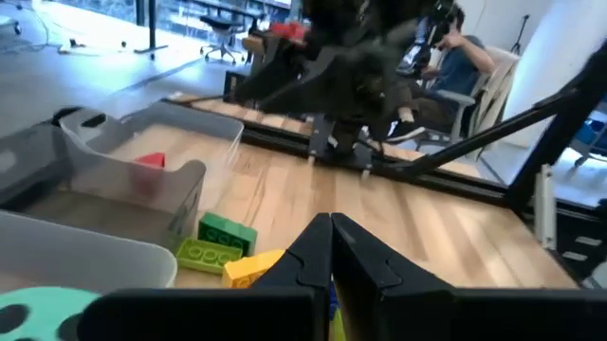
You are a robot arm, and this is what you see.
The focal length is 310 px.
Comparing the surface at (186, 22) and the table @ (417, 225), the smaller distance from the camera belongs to the table @ (417, 225).
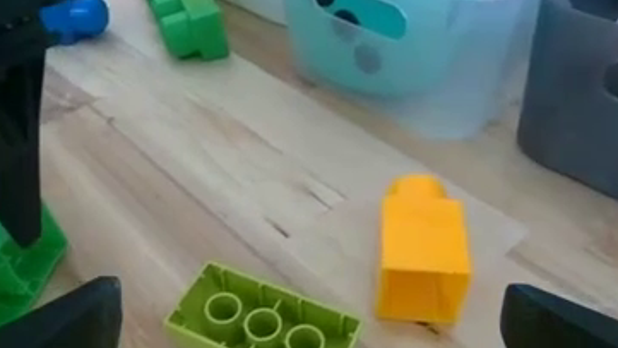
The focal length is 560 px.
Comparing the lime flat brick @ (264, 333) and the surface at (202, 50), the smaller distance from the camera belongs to the lime flat brick @ (264, 333).
